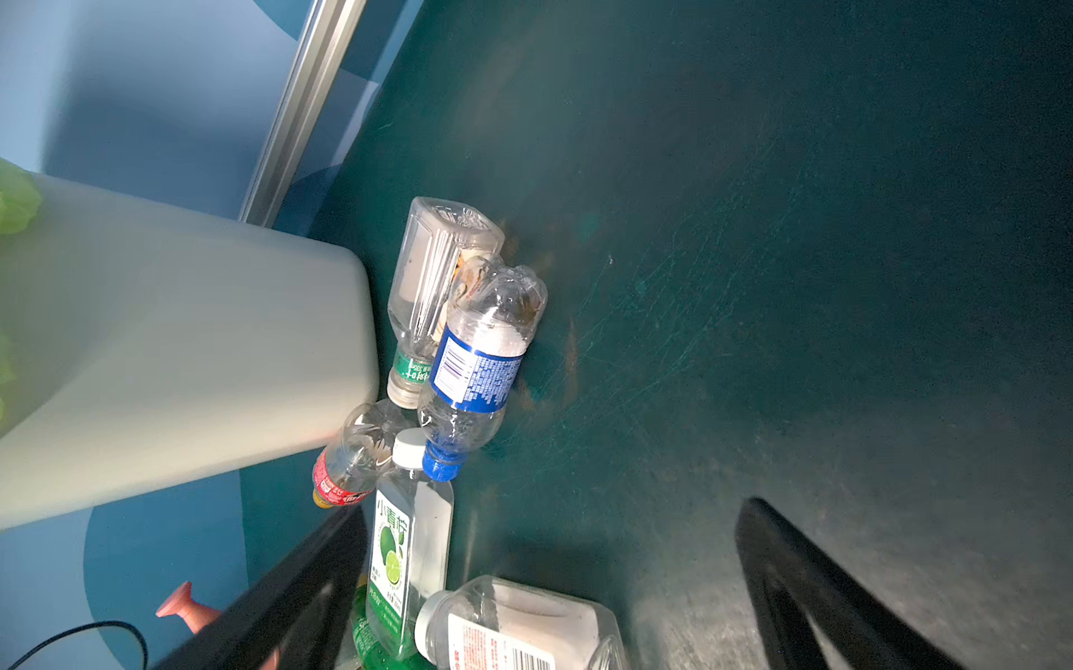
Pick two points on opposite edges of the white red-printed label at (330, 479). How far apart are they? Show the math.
Actual size ≈ 5.1 cm
Opposite edges: (314, 465), (356, 503)
Size in pixels = √((356 - 314)² + (503 - 465)²) = 57 px
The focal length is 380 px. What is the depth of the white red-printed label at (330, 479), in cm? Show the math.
Distance = focal length × actual size / size in pixels = 380 × 5.1 / 57 = 34.0 cm
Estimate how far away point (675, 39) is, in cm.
21.0
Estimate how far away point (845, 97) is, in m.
0.161
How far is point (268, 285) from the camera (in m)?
0.328
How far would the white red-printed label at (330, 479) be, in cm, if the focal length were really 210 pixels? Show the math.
Distance = focal length × actual size / size in pixels = 210 × 5.1 / 57 = 18.8 cm
